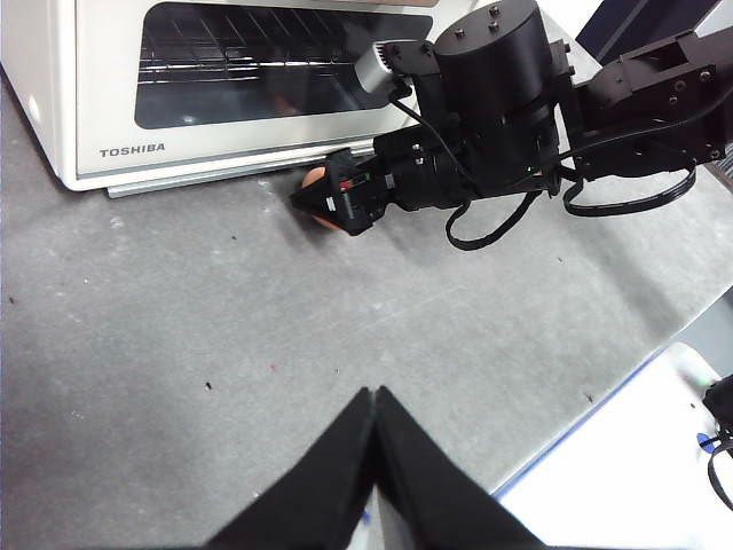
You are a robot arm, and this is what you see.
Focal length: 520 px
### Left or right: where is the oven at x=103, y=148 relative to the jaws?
Left.

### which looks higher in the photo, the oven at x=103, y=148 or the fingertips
The oven at x=103, y=148.

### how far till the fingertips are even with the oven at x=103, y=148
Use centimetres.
22.4 centimeters.

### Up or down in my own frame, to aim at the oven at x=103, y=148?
Up.

